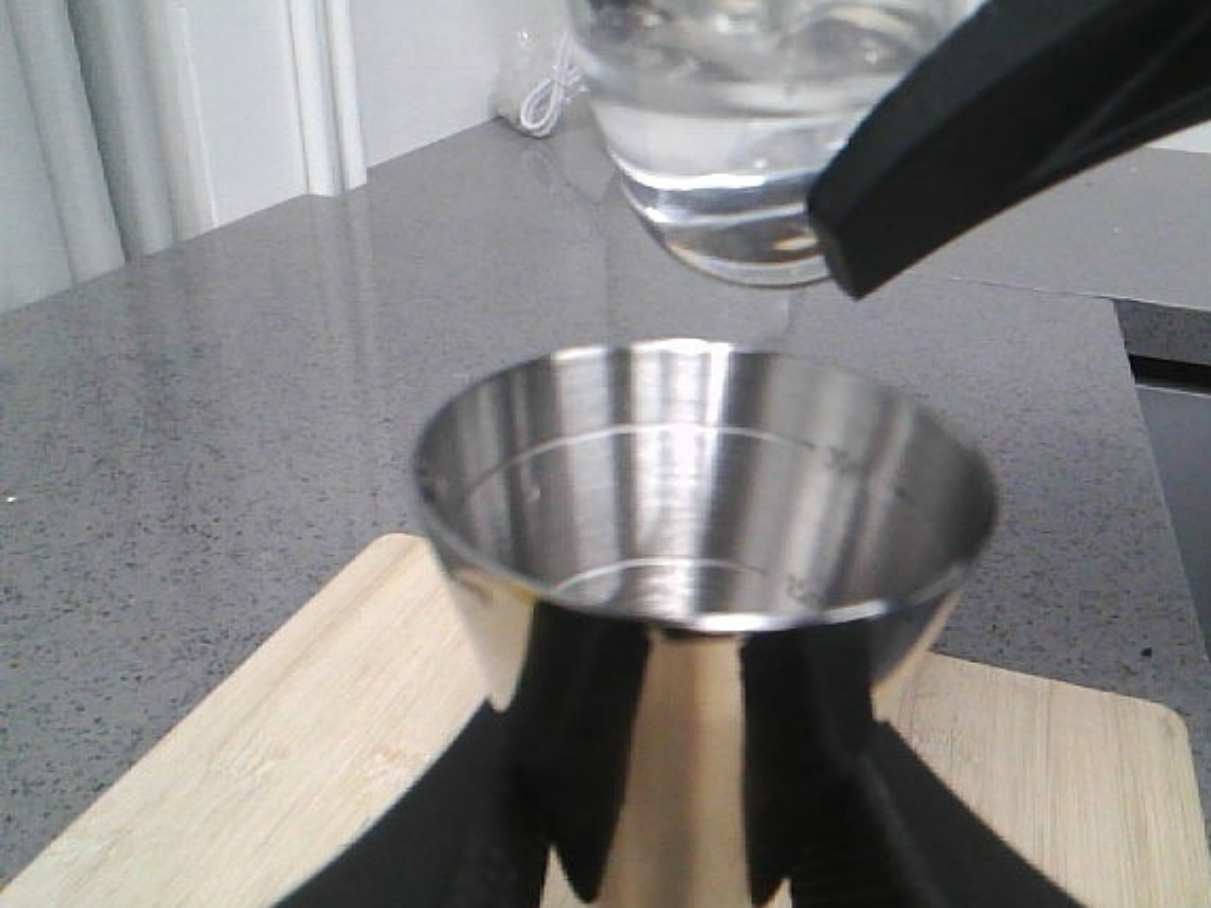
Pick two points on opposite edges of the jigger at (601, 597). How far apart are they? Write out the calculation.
Physical size ≈ 4.0 cm
Endpoints: (420, 488), (860, 754)
Apparent size = √((860 − 420)² + (754 − 488)²) = 514 px
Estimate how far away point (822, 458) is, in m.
0.100
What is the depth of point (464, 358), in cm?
57.6
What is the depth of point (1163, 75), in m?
0.114
